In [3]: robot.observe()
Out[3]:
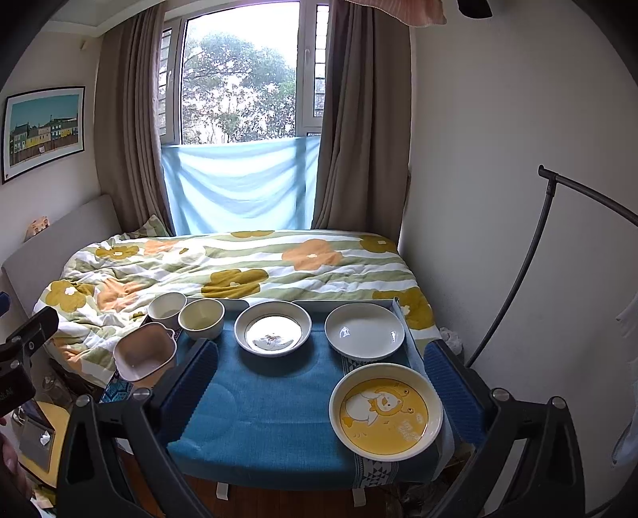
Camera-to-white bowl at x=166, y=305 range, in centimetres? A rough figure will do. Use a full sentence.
The distance from the camera to the white bowl at x=166, y=305 is 59 cm.

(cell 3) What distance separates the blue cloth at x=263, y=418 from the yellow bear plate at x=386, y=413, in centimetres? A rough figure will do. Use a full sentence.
As the crow flies, the blue cloth at x=263, y=418 to the yellow bear plate at x=386, y=413 is 22 cm.

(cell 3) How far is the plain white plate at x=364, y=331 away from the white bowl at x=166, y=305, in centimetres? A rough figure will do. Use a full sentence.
The distance separating the plain white plate at x=364, y=331 and the white bowl at x=166, y=305 is roughly 54 cm.

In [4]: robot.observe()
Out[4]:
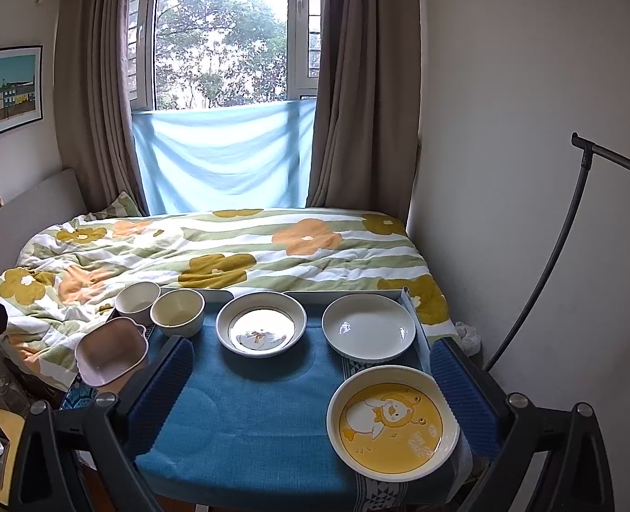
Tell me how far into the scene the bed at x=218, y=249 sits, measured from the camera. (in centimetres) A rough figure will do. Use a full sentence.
The depth of the bed at x=218, y=249 is 120 cm.

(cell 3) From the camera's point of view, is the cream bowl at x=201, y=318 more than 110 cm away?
no

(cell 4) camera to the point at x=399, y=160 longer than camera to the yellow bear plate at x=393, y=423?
yes

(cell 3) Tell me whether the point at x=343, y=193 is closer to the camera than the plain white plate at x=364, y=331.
no

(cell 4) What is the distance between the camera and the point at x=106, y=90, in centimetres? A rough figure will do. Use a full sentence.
The depth of the point at x=106, y=90 is 123 cm.

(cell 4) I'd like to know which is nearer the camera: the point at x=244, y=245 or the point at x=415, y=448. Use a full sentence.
Between the point at x=244, y=245 and the point at x=415, y=448, the one that comes first in depth is the point at x=415, y=448.

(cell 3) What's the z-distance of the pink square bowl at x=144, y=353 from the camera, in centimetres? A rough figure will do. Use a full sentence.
The pink square bowl at x=144, y=353 has a depth from the camera of 45 cm.

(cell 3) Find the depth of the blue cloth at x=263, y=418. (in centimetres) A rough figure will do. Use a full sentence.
The camera is separated from the blue cloth at x=263, y=418 by 37 cm.

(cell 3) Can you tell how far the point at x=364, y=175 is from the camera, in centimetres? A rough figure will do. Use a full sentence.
Relative to the camera, the point at x=364, y=175 sits at a depth of 152 cm.

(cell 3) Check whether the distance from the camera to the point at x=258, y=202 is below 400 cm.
yes

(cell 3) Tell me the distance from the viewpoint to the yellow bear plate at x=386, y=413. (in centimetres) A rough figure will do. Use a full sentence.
Seen from the camera, the yellow bear plate at x=386, y=413 lies at a depth of 38 cm.

